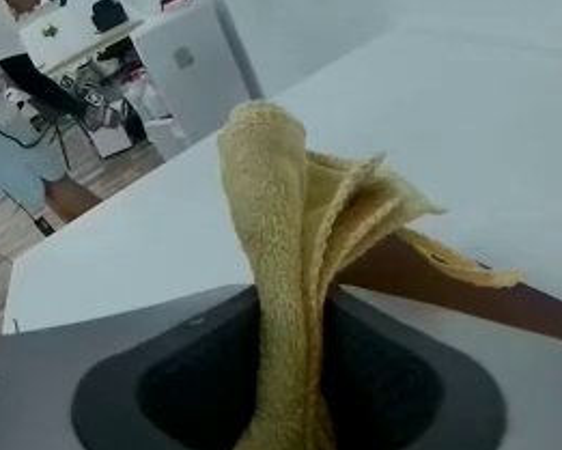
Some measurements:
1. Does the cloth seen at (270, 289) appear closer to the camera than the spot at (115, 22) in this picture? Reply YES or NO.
YES.
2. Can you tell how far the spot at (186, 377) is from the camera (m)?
Roughly 0.075 m.
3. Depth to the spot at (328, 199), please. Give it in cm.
Approximately 10.2 cm.
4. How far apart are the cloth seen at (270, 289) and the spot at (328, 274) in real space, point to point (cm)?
The distance is about 1.8 cm.
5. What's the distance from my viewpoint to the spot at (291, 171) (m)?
Estimated at 0.103 m.
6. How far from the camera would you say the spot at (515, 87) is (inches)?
Its depth is about 9.8 in.
